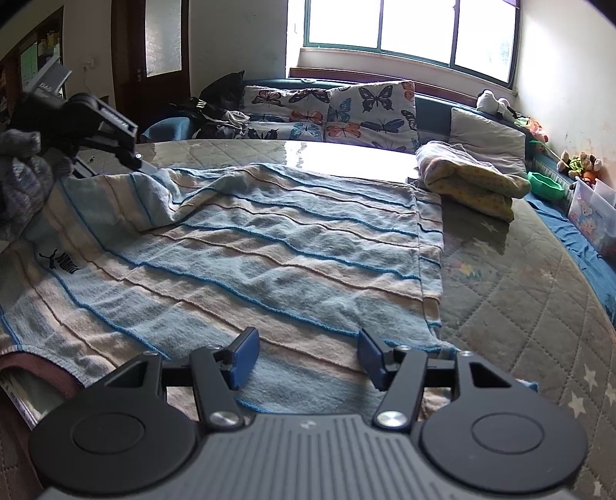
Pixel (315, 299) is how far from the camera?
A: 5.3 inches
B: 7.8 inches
B
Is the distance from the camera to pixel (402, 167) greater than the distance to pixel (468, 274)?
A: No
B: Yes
B
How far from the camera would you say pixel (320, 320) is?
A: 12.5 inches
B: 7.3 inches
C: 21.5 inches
B
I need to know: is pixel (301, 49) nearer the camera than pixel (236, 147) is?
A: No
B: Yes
A
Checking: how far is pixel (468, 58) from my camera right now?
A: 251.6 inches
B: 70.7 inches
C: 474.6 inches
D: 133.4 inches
B
